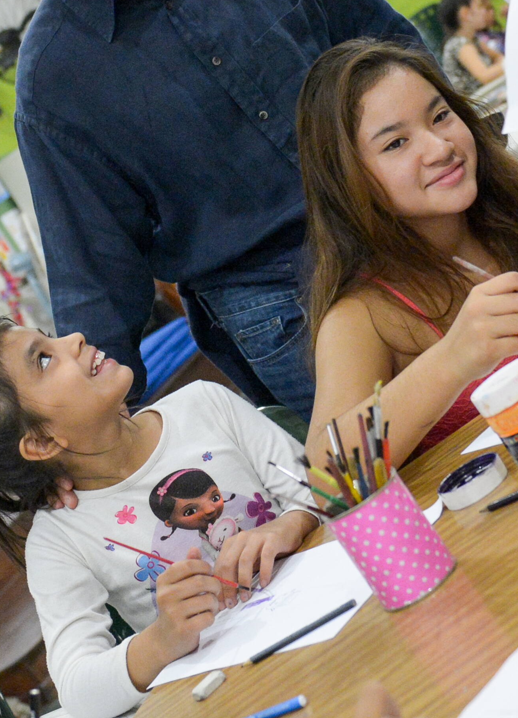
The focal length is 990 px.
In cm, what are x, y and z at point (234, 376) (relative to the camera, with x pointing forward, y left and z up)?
(207, 5, -4)

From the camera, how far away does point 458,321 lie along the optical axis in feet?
3.75

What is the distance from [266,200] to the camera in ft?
5.95

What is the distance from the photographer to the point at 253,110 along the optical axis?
1790 millimetres

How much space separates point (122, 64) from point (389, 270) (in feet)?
2.11

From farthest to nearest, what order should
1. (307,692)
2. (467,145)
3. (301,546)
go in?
(467,145) → (301,546) → (307,692)

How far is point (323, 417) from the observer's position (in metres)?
1.36

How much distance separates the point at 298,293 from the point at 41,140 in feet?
1.76

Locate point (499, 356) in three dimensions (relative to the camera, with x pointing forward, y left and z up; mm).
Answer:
(1114, -272, 3)

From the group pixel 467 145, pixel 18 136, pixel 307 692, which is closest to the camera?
pixel 307 692

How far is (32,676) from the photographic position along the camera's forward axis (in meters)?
3.01

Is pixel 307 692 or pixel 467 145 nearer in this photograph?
pixel 307 692

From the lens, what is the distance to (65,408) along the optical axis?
160cm

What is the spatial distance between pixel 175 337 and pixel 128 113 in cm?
239

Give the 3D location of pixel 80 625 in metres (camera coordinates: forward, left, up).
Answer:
(1.44, 0.25, -0.38)

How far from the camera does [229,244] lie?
5.92ft

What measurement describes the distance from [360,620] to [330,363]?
0.55 meters

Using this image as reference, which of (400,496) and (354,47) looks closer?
(400,496)

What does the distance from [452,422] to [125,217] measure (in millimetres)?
730

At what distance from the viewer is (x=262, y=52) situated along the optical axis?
1801 mm

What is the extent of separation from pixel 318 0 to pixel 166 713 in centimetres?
141

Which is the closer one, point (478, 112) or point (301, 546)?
point (301, 546)

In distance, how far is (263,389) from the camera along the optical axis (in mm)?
2108
